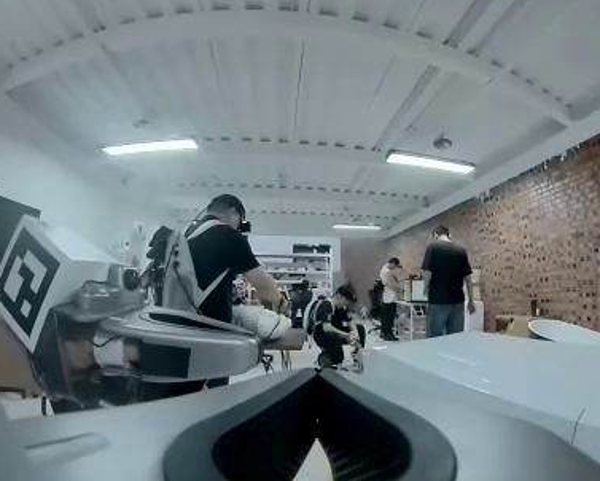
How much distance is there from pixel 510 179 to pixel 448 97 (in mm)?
1517

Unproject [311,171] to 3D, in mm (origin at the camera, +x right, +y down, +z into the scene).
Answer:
(171, -1128, 3852)

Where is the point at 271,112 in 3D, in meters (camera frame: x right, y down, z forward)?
(-0.331, -1.416, 2.522)

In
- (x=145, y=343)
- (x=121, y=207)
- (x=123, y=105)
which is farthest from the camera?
(x=121, y=207)

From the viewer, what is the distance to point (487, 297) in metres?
2.78

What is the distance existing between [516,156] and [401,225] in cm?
259.3

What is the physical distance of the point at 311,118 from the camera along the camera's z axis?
2.60 metres

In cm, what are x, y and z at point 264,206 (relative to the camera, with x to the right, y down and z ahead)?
(-70.2, -68.6, 480.4)

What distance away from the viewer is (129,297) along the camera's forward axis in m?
0.18

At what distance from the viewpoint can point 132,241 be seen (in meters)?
3.80

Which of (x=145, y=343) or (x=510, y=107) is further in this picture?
(x=510, y=107)

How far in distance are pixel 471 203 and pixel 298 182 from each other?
294.3 centimetres

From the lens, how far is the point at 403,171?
355.2 cm

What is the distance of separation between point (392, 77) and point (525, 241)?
8.042ft

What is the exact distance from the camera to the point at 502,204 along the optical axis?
103.67 inches

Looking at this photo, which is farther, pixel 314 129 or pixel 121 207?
pixel 121 207

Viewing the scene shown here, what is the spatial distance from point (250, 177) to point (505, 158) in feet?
13.04

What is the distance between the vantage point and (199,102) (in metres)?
2.34

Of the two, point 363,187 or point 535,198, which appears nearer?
point 535,198

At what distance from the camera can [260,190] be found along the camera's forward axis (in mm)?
4467

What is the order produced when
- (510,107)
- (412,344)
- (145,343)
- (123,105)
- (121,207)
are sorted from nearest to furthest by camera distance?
(145,343) < (412,344) < (510,107) < (123,105) < (121,207)

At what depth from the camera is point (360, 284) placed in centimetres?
466.6

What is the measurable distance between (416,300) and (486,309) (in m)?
1.45
